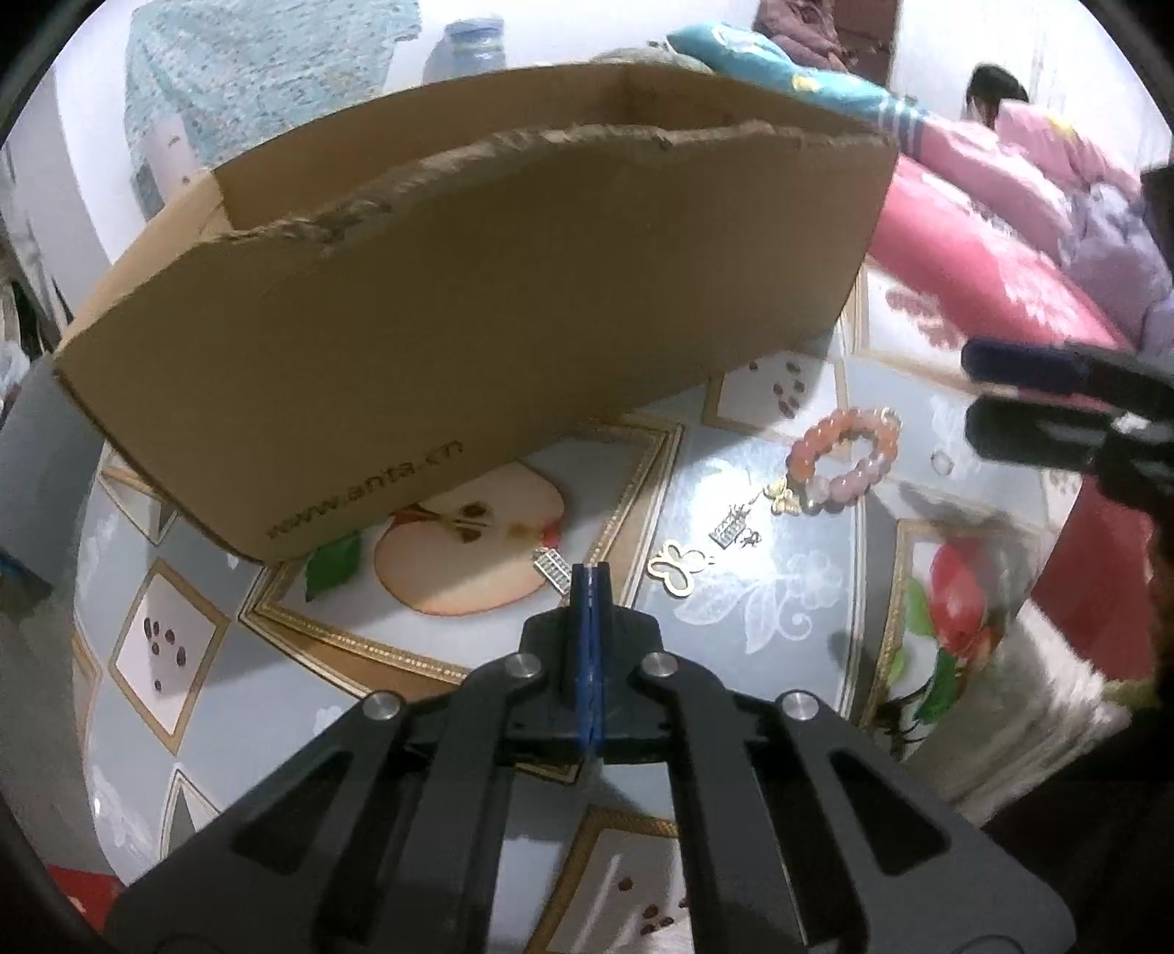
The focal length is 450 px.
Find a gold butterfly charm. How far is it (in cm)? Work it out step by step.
Pixel: (674, 564)
Endpoints: (663, 585), (692, 548)
Apparent span = sqrt((692 - 663)^2 + (585 - 548)^2) = 47 px
Physical span: about 1.6 cm
Distance = focal length * physical span / apparent span = 450 * 1.6 / 47 = 15.3 cm
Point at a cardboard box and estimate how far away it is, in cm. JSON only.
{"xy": [409, 289], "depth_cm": 9.1}
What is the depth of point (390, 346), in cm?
10.0
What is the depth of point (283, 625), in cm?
12.5
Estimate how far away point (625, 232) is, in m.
0.107
